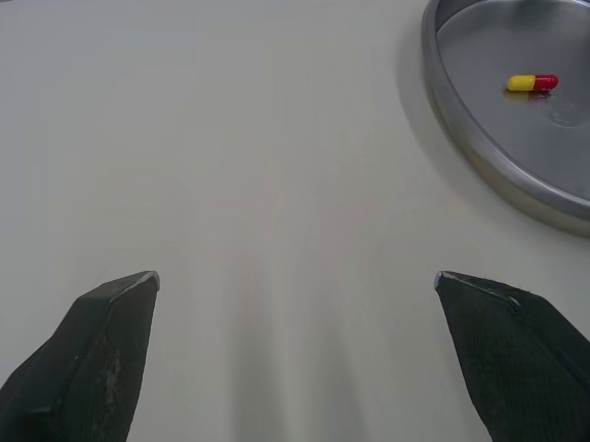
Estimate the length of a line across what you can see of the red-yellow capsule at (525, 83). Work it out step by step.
Real size ≈ 2.3 cm
Edges: (508, 83), (557, 83)
Apparent size = 557 − 508 = 49 px
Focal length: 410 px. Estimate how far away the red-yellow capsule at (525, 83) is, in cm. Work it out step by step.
Distance from the camera = focal length × real size ÷ apparent size = 410 × 2.3 ÷ 49 = 19.2 cm
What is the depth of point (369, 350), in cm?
14.8
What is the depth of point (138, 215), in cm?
18.8
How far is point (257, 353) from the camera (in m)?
0.153
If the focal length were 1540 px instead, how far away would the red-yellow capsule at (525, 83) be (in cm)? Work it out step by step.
Distance from the camera = focal length × real size ÷ apparent size = 1540 × 2.3 ÷ 49 = 72.3 cm
